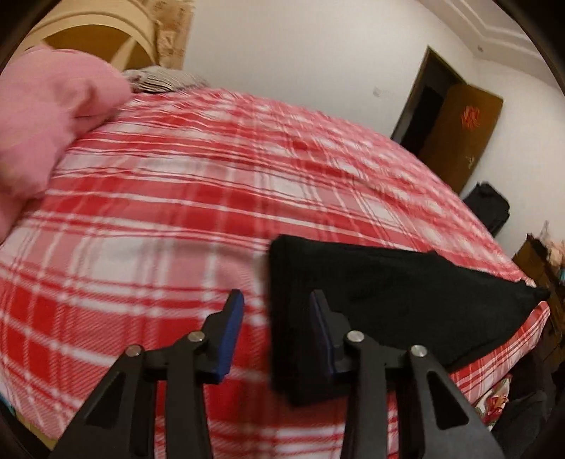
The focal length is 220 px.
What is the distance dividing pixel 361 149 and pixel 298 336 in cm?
75.4

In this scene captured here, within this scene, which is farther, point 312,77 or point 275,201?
point 312,77

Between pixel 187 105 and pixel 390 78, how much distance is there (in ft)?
8.111

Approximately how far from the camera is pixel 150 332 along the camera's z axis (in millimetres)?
118

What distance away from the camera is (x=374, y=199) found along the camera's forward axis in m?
0.359

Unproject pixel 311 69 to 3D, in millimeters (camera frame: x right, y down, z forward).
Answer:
(359, -1746, 1669)

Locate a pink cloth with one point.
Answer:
(46, 117)

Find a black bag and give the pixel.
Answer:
(491, 208)

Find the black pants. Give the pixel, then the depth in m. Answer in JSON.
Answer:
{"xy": [385, 300], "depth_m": 0.175}

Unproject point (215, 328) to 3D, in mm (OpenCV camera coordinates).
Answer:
(-26, 37, 84)

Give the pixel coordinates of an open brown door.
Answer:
(459, 134)

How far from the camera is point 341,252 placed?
20.2cm

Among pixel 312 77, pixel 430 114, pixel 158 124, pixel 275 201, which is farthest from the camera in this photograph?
pixel 430 114

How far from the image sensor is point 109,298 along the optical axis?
12.0cm

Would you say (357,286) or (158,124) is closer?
(357,286)

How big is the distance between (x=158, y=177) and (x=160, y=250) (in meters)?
0.116

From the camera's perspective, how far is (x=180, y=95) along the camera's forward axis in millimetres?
644

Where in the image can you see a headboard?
(95,39)

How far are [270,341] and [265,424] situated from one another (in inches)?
2.42

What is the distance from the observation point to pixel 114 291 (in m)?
0.125

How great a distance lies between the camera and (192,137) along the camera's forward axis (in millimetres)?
343

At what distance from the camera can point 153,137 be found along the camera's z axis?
310mm
